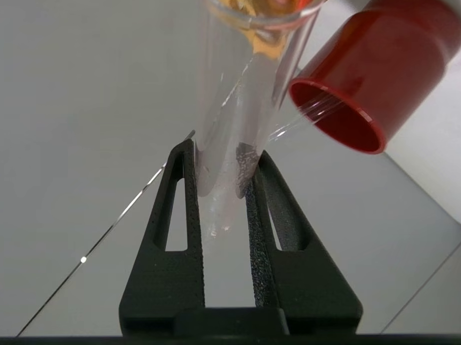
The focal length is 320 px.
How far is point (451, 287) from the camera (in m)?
0.50
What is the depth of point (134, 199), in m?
0.43
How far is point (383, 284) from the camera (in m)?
0.49
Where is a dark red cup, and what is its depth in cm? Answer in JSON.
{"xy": [376, 67], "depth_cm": 20.0}
